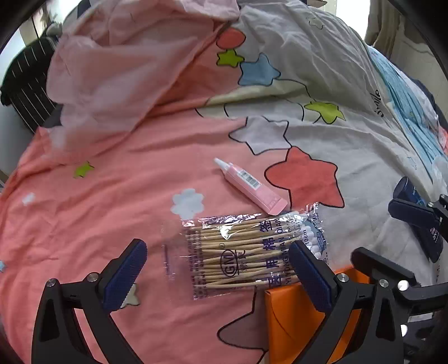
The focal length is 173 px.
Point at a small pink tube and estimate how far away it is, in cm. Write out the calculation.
Pixel: (250, 186)
Edge pixels: (215, 162), (282, 211)
Size in pixels = sqrt((282 - 215)^2 + (211 - 162)^2) = 83 px
Physical size: about 7.4 cm
Depth = focal length * physical size / size in pixels = 173 * 7.4 / 83 = 15.4 cm
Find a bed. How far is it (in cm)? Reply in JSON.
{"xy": [117, 212], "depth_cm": 14.1}
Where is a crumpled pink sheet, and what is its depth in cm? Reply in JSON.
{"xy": [126, 64], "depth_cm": 14.6}
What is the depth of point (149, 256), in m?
0.12
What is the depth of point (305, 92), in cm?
20.4
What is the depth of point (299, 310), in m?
0.08
